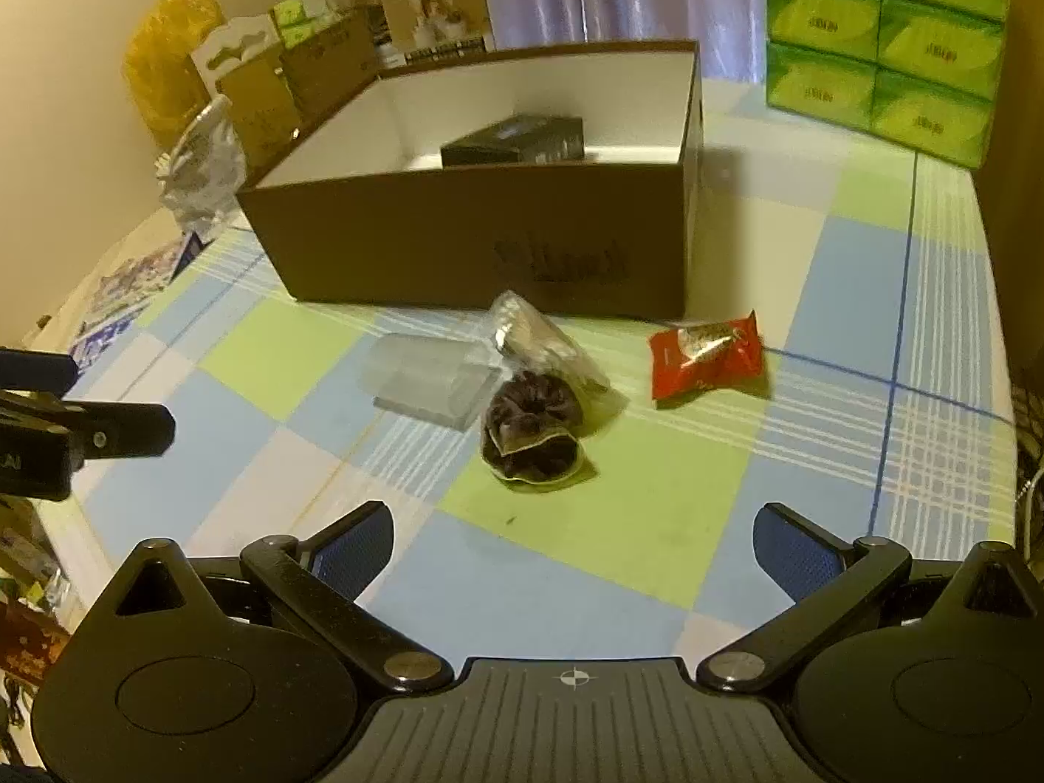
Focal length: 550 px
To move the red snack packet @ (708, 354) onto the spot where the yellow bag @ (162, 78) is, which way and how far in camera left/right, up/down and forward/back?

128.7 centimetres to the left, 85.9 centimetres up and 79.7 centimetres forward

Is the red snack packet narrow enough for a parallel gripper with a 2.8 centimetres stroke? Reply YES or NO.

NO

